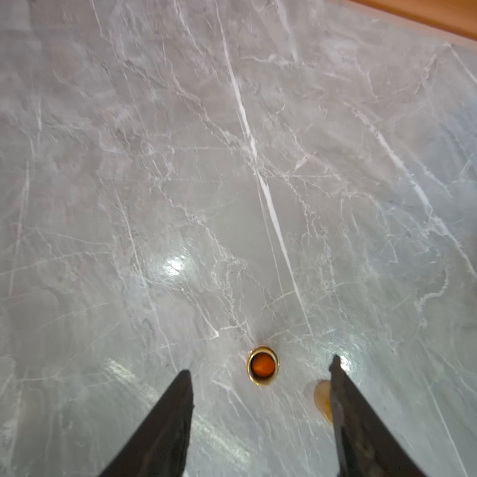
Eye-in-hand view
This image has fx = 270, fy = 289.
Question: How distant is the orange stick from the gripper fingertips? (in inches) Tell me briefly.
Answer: Around 1.9 inches to the orange stick.

